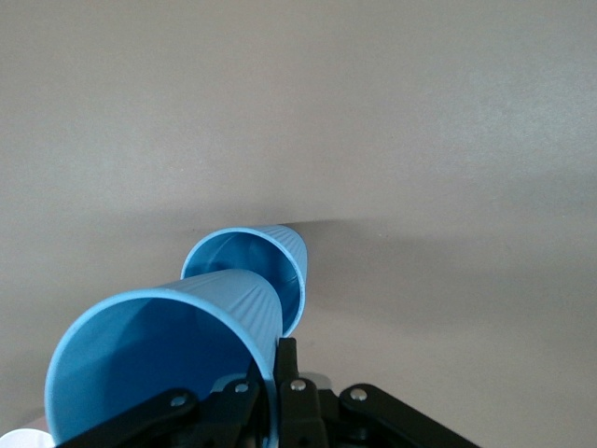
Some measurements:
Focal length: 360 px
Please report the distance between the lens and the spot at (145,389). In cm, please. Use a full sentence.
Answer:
Seen from the camera, the spot at (145,389) lies at a depth of 16.7cm.
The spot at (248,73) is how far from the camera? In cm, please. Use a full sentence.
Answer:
Looking through the camera, the spot at (248,73) is about 31.0cm away.
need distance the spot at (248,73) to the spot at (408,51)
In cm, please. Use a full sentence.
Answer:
The spot at (248,73) and the spot at (408,51) are 13.3cm apart.
